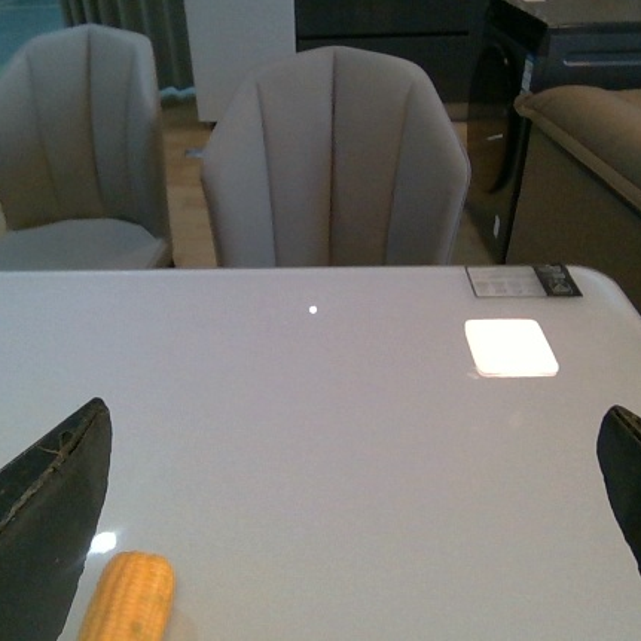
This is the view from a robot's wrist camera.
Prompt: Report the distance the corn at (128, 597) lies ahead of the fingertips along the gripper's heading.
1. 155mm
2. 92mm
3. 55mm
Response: 1

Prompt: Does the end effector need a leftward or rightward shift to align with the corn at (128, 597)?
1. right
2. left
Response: 2

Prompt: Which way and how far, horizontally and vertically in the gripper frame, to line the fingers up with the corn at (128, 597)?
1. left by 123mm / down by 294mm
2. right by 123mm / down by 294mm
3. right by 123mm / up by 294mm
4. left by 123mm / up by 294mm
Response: 1

